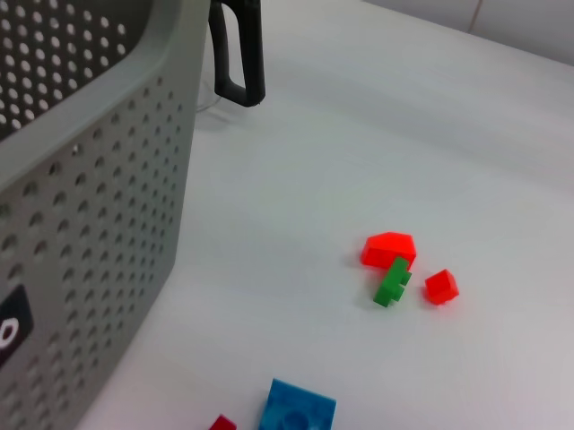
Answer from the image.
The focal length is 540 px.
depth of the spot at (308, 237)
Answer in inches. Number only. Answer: 14.1
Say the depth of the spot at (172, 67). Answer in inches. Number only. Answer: 7.8
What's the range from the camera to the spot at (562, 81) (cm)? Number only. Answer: 64.8
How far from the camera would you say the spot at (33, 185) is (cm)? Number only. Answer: 13.8
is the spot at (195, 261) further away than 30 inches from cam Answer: no
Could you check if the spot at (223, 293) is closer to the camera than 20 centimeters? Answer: no
